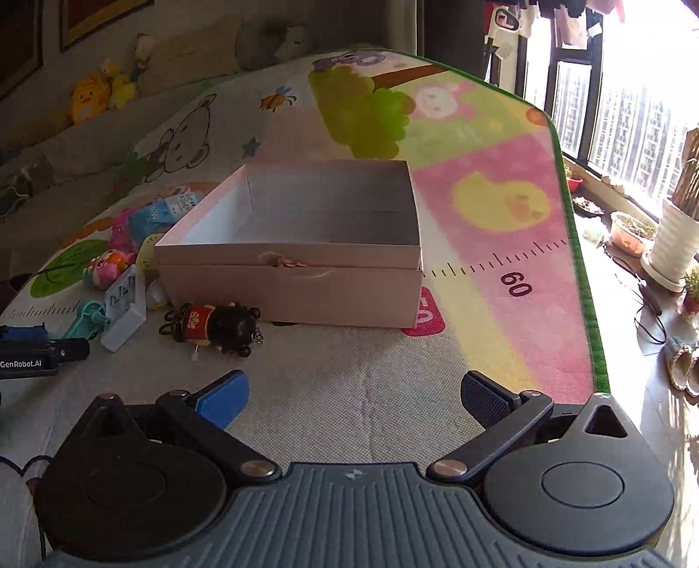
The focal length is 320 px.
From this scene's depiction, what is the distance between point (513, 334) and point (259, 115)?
0.59m

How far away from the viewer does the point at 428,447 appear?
0.551 ft

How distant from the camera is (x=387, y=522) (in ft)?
0.14

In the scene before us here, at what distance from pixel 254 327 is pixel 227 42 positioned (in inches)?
53.91

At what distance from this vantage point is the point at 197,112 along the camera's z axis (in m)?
0.66

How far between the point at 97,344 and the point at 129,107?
1375mm

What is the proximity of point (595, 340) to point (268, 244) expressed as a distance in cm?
25.0

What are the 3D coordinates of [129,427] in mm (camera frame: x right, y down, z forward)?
(-55, 33, 61)

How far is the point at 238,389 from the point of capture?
11.4 cm

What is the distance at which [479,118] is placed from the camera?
43.2 cm

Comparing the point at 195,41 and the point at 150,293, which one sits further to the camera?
the point at 195,41

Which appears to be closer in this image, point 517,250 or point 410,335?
point 410,335

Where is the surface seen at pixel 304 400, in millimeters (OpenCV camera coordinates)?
(-31, 67, 195)

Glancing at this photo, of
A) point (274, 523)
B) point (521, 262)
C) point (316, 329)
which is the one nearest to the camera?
point (274, 523)

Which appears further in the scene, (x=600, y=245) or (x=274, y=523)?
(x=600, y=245)

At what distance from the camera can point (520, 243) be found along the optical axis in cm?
30.9

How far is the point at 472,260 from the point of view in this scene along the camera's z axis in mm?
306

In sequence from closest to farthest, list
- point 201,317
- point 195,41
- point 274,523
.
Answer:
point 274,523 < point 201,317 < point 195,41

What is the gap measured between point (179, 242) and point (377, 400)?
20.3cm

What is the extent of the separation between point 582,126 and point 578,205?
1008mm

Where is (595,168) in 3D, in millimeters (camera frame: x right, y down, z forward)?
(1964, -1023, 1960)

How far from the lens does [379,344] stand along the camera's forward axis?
23.1 cm

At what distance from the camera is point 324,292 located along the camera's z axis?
0.22 m
